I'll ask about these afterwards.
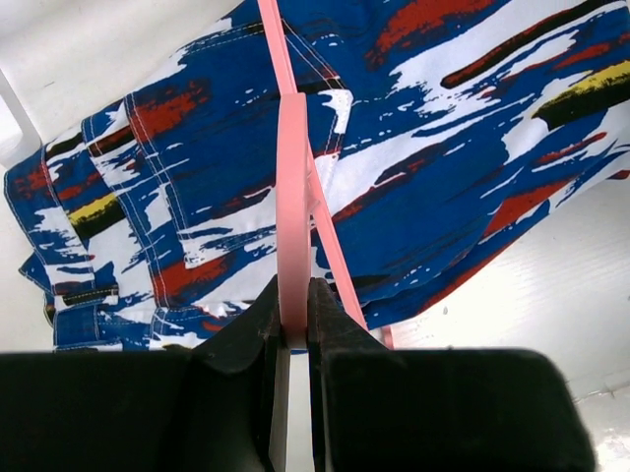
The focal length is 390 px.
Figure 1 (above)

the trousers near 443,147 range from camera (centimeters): 26.3
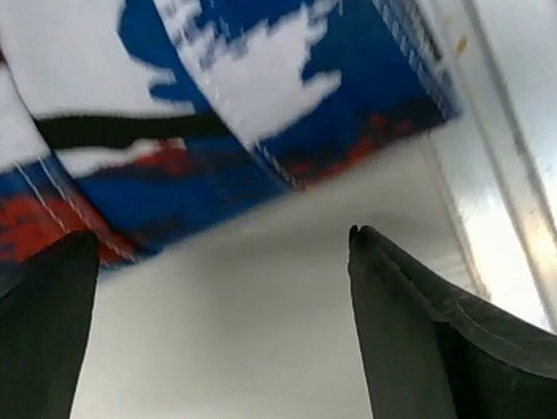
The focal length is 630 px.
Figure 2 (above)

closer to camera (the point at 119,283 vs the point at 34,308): point at 34,308
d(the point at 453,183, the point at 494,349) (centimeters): 10.3
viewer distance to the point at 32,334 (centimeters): 10.3
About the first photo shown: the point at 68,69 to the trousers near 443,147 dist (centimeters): 31.6
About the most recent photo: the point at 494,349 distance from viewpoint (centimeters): 7.8
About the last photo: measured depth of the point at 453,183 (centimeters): 17.6
